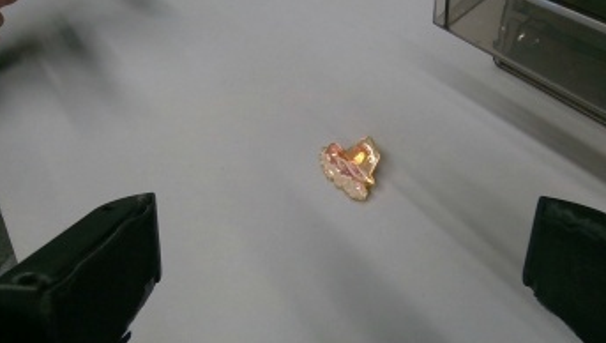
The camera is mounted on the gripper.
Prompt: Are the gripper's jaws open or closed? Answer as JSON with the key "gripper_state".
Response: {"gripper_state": "open"}

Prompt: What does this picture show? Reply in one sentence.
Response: A small, shiny gold and pink trinket lies between the two dark jaws of a gripper, with part of a clear container at the top right.

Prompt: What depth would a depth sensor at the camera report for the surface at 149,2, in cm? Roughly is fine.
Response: 35 centimetres.

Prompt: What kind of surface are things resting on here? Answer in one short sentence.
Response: They are resting on a plain, smooth, pale grey or white surface.

